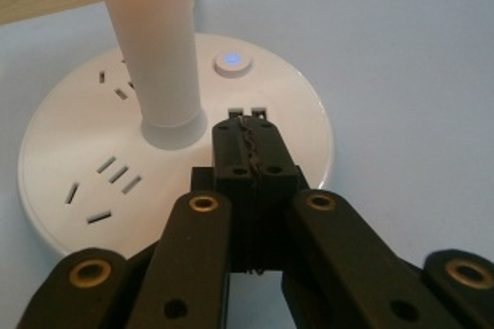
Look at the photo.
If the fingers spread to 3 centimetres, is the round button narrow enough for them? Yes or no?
yes
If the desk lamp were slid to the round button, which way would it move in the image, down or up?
up
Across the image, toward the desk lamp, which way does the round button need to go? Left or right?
left
